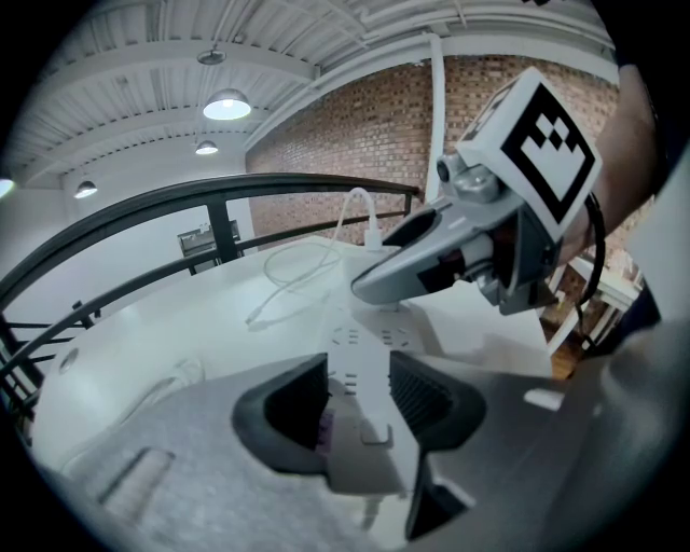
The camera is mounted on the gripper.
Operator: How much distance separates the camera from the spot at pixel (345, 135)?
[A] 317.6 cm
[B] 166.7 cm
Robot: B
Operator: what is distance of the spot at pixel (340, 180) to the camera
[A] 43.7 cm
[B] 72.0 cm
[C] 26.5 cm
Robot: B
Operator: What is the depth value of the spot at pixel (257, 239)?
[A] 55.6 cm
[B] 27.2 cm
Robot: A
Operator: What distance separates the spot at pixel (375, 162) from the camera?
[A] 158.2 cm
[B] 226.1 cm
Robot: A
